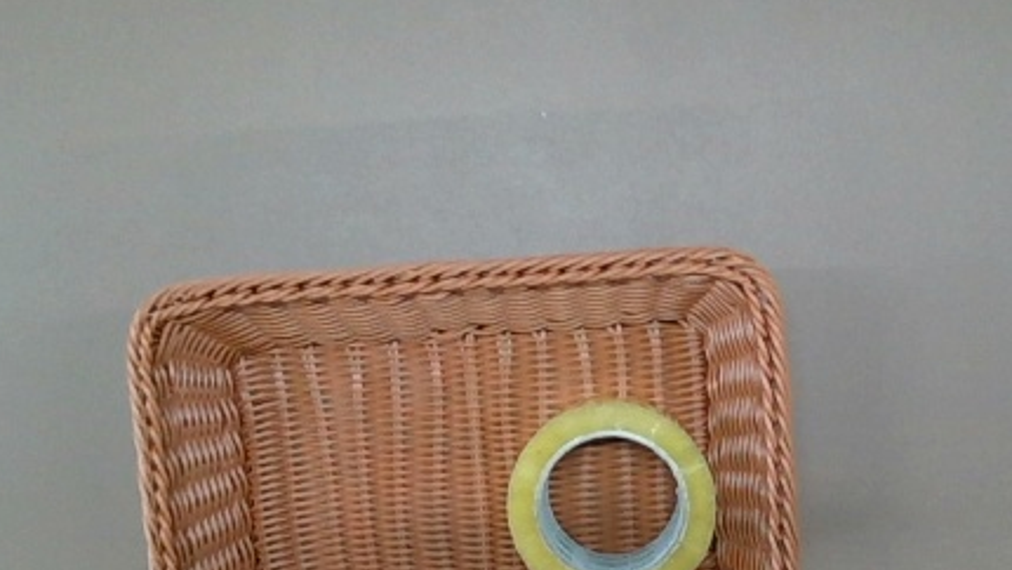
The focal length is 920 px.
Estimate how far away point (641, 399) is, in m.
0.53
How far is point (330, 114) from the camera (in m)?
0.52
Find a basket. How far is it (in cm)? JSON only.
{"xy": [189, 517], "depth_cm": 49.5}
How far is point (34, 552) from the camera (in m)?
0.55
